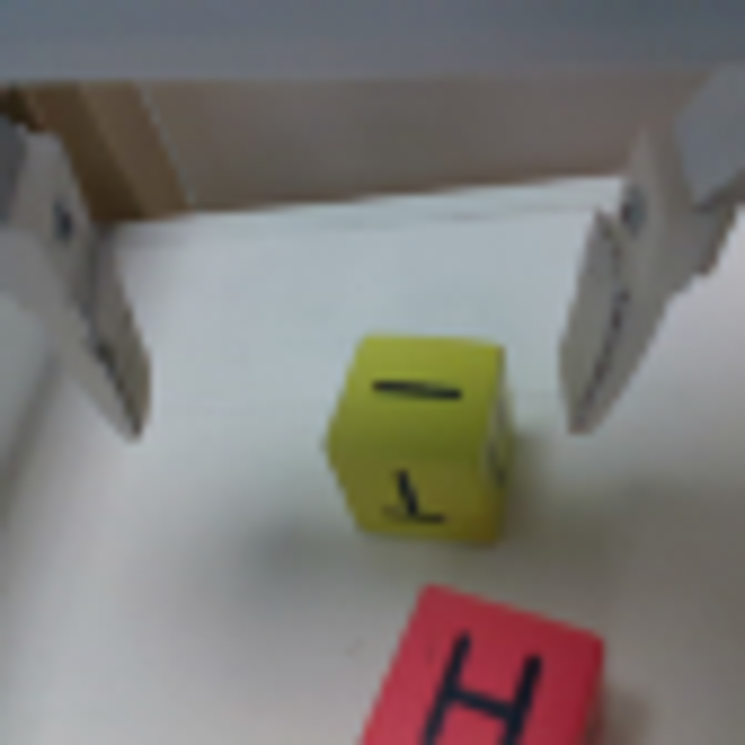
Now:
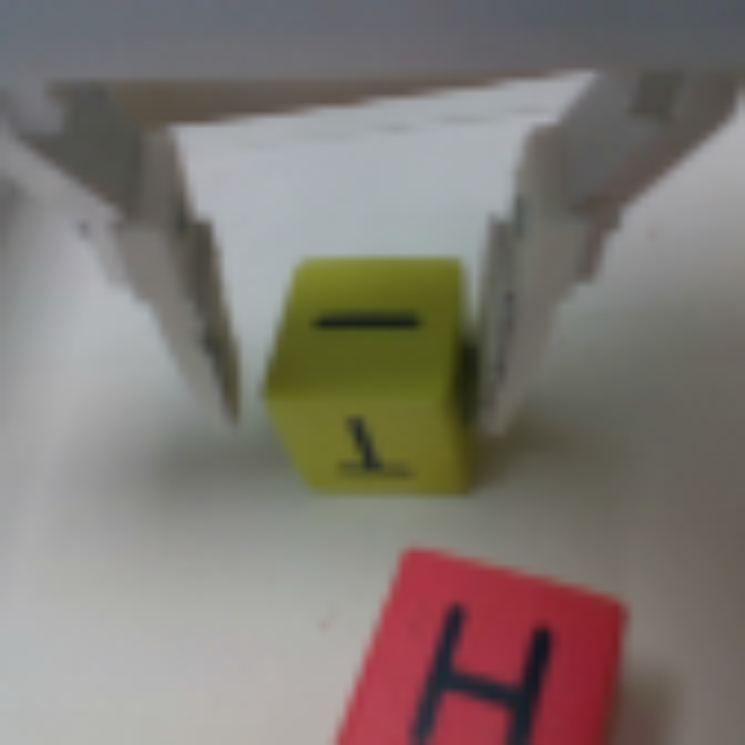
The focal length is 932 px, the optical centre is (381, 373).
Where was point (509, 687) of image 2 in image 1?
[503, 703]
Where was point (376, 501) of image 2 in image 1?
[402, 545]
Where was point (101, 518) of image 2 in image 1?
[164, 551]
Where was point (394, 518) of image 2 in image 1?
[417, 561]
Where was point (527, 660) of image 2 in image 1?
[519, 682]
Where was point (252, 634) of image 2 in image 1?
[291, 656]
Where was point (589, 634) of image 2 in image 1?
[572, 662]
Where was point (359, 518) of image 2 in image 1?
[386, 560]
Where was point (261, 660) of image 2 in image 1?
[298, 680]
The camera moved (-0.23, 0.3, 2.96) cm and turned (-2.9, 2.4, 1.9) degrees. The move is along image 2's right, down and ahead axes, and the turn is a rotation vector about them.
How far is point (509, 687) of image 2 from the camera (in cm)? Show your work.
Match in image 1: (503, 703)
Lens distortion: small
Without the rotation = (503, 703) rotated by (2.9, -2.4, -1.9) degrees = (472, 646)
Disparity in y = 646 - 687 = -41 px
Pixels from centre = 646 - 373 = 273 px
Depth = (focal length * move down - pixels from centre * move ahead) / disparity = (932 * 0.3 - 273 * 2.96) / (-41) = (279.6 - 808.08) / (-41) = -528.48 / (-41) = 12.9 cm
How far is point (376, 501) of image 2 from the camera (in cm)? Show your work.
Match in image 1: (402, 545)
Lens distortion: small
Without the rotation = (402, 545) rotated by (2.9, -2.4, -1.9) degrees = (368, 496)
Disparity in x = 368 - 376 = -8 px, too small to triangulate
Depth ~ 18.8 cm
